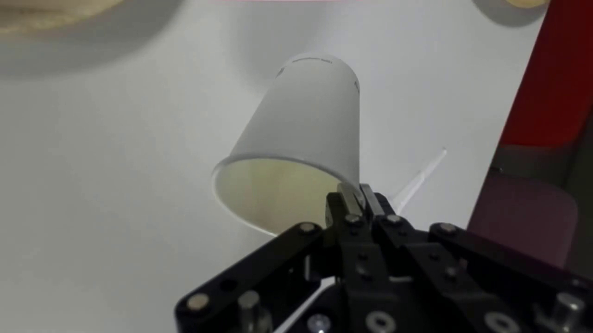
the point at 396,312 depth from viewpoint ... 7 cm
distance between the point at 313,95 and the point at 396,312 ... 13 cm
depth at the point at 313,95 ... 18 cm
deeper of the point at 81,242 and the point at 204,246 ... the point at 204,246
the point at 357,253 depth (from camera) ... 10 cm
